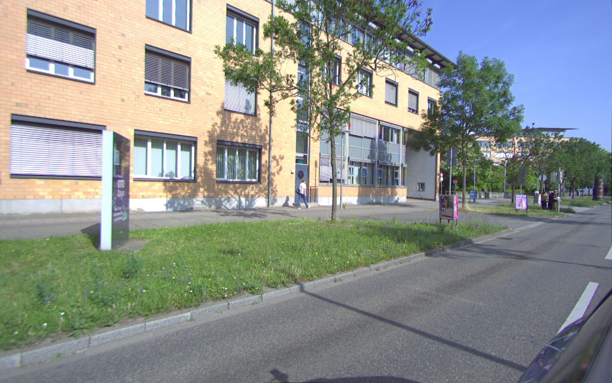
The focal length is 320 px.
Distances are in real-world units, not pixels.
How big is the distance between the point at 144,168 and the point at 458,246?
12728mm

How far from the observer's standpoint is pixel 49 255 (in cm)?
578

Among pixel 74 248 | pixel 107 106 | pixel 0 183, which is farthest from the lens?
pixel 107 106

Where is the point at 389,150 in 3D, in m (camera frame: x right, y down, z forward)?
(7.27, -3.03, 26.44)

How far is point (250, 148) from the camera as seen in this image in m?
17.4

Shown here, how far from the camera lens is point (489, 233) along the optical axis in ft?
34.9

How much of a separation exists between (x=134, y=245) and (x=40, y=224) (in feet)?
15.2

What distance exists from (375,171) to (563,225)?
12.6 metres

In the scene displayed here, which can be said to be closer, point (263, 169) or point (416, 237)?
point (416, 237)

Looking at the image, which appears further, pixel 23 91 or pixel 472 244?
pixel 23 91

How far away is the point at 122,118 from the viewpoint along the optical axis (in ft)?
42.1

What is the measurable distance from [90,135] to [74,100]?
4.33 feet

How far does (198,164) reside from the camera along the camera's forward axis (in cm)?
1508

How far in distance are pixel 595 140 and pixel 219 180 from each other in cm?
6295

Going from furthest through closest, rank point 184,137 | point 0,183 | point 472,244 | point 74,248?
point 184,137 → point 0,183 → point 472,244 → point 74,248

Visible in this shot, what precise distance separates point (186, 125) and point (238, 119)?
2822 millimetres

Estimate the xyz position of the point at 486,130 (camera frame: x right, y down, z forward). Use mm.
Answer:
(11425, -3398, 19574)

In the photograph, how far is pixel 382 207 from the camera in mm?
20213

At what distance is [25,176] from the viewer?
427 inches

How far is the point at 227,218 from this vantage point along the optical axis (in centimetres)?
1202

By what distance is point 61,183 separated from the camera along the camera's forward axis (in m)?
11.5

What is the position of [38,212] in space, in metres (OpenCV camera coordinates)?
(-9.27, 0.83, 11.15)

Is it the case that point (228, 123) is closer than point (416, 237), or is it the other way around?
point (416, 237)
